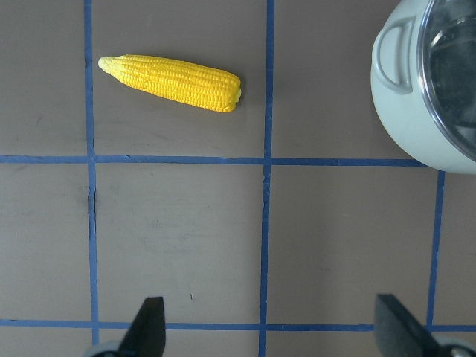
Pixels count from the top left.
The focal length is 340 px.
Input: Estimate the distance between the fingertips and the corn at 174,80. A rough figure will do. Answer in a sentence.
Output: The gap is 0.32 m.
